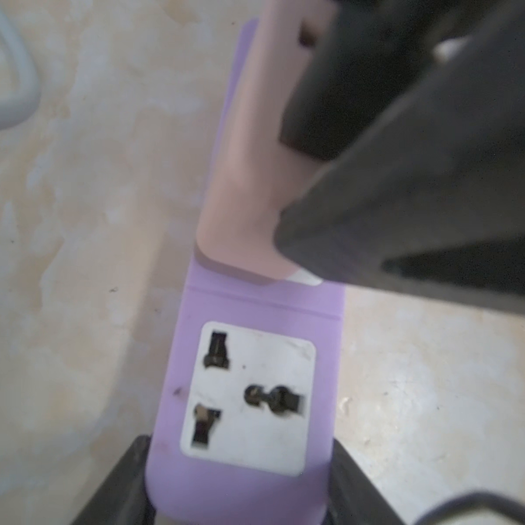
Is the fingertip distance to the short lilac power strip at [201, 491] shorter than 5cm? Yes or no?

yes

